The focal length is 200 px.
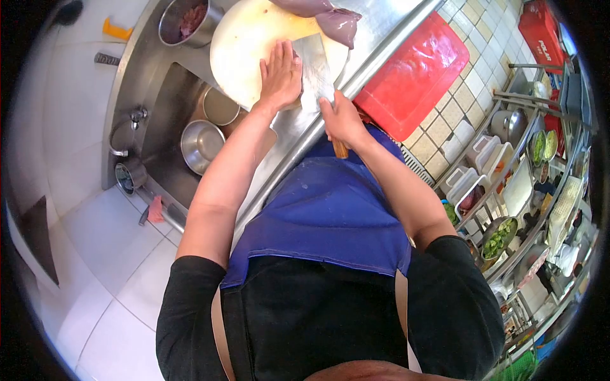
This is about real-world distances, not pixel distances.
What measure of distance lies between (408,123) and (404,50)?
0.33 m

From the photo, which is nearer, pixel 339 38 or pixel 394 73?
pixel 339 38

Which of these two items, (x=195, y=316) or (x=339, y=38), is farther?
(x=339, y=38)

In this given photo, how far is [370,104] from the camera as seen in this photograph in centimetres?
73.5

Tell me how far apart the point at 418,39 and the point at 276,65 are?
68.4 centimetres

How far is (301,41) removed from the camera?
37.9 centimetres

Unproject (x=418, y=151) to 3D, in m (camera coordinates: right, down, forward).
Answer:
(0.862, -0.221, 1.313)

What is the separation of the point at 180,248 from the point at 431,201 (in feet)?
1.40

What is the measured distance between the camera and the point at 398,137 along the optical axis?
781mm

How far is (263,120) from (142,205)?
785 mm

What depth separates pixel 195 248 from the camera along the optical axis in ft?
0.76

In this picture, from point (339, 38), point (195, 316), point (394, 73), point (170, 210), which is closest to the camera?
point (195, 316)

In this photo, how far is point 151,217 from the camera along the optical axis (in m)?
0.66

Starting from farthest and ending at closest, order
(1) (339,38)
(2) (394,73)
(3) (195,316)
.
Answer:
(2) (394,73) → (1) (339,38) → (3) (195,316)

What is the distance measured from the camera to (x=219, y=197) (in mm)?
305

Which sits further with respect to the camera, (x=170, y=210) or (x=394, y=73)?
(x=170, y=210)

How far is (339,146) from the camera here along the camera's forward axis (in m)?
0.42

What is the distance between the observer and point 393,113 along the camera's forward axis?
29.40 inches

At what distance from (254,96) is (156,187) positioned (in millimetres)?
688

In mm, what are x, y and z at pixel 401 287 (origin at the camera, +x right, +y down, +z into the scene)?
(89, 99, 146)

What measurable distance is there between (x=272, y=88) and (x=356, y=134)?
0.676 ft

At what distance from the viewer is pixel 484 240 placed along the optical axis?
2.680 feet

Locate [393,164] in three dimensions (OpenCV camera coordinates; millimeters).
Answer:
(164, -29, 340)
